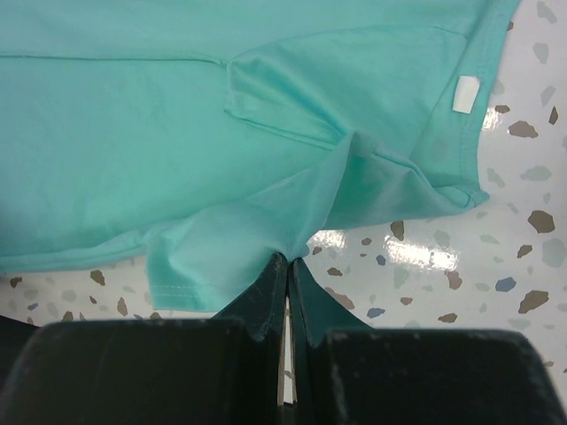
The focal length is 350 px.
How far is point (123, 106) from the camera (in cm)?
31.9
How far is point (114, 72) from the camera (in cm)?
31.5
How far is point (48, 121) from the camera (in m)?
0.338
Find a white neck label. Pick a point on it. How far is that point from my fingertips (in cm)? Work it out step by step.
Where the fingertips would meet: pixel (287, 259), depth ≈ 14.9 cm
White neck label: pixel (466, 95), depth ≈ 26.2 cm
Ahead = object depth − fingertip depth = 26.2 − 14.9 = 11.3 cm
Right of the fingertips ≈ 13.5 cm
Down from the fingertips ≈ -11.1 cm
Distance = √(ahead² + right² + down²) = √(11.3² + 13.5² + (-11.1)²) = 20.8 cm
